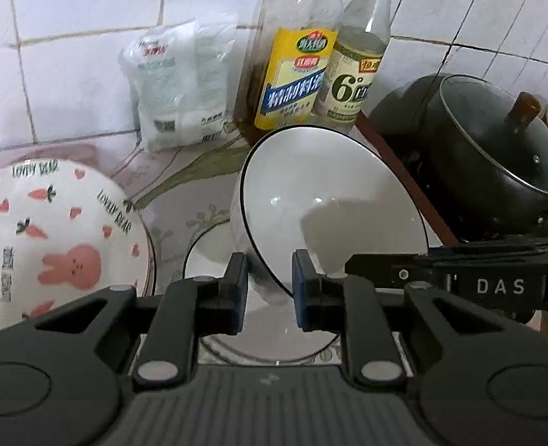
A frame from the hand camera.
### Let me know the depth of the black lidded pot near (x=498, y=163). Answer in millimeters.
around 389 mm

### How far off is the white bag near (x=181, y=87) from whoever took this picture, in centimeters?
around 36.1 cm

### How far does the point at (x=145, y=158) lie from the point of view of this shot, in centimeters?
around 40.4 cm

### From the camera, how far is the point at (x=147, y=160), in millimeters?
around 401 mm

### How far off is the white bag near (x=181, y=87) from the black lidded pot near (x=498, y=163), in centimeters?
around 36.7 cm

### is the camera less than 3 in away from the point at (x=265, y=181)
no

